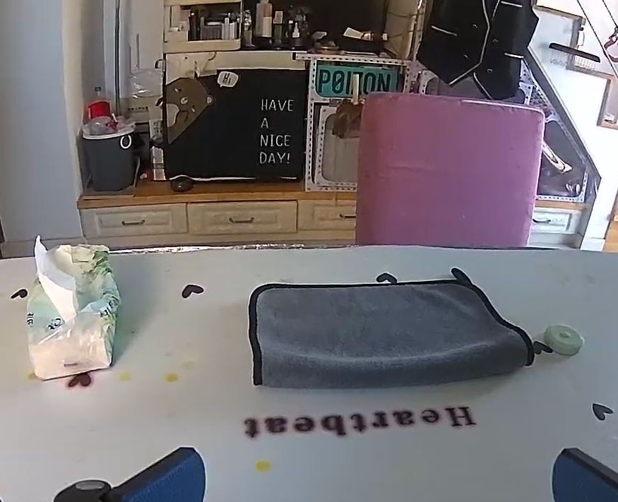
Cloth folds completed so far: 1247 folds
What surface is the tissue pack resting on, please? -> A white tabletop with printed hearts
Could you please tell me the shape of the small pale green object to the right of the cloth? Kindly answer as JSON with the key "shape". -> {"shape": "round"}
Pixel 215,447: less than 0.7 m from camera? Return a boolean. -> True
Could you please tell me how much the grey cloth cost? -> I'm sorry, but I can't tell the cloth's price from a photo.
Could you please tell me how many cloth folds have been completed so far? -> So far, 1247 folds have been completed.
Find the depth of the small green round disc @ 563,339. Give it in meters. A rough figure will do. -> The small green round disc @ 563,339 has a depth from the camera of 0.6 m.
